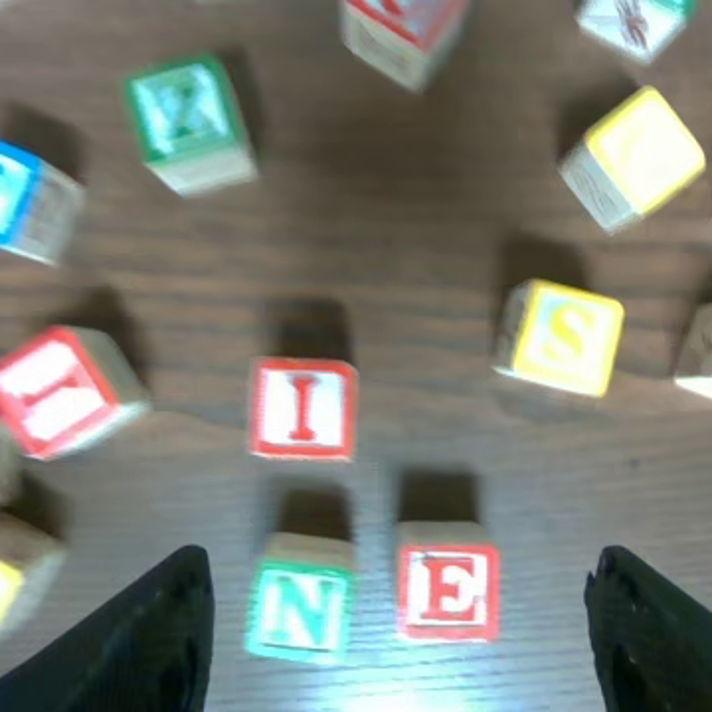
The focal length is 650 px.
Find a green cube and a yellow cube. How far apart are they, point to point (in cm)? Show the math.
Green cube: at (182, 99), depth ≈ 19.5 cm
Yellow cube: at (560, 325), depth ≈ 20.1 cm
Gap in the image plane ≈ 13.5 cm
Depth gap = 20.1 − 19.5 = 0.6 cm
Total distance = √(gap in the image plane² + depth gap²) = √(13.5² + 0.6²) = 13.5 cm
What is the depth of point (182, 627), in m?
0.08
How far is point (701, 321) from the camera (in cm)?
22.7
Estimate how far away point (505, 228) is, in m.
0.23
